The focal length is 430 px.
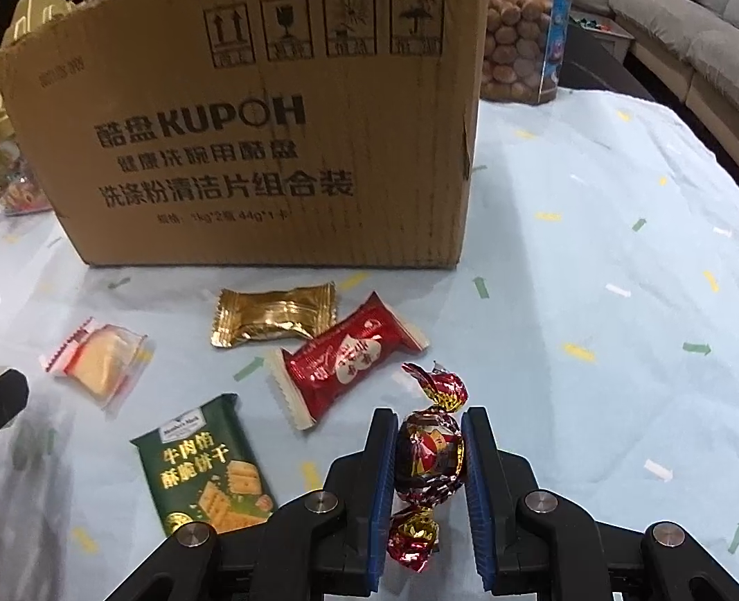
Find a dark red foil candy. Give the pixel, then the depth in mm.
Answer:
(430, 456), 107 mm

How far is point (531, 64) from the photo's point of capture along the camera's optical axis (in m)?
0.300

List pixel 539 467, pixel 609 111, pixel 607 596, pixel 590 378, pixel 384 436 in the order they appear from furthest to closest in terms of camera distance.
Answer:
pixel 609 111
pixel 590 378
pixel 539 467
pixel 384 436
pixel 607 596

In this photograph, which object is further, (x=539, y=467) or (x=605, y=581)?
(x=539, y=467)

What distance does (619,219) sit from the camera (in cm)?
22.6

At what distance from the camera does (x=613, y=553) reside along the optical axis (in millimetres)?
60

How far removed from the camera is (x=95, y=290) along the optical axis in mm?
225

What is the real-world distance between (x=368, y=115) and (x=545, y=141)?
0.649 ft

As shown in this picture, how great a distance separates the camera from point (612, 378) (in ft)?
0.530

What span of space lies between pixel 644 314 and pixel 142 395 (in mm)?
247

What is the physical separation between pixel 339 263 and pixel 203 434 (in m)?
0.104

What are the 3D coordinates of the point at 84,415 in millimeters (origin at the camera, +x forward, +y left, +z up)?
(173, 144, -55)

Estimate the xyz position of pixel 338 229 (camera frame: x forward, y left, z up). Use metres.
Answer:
(0.193, 0.015, 0.032)

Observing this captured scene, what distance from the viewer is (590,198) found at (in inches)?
9.40

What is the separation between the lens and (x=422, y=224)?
0.186 m

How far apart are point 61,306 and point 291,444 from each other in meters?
0.186

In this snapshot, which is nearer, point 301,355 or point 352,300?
point 301,355

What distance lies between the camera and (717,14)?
44.01 inches
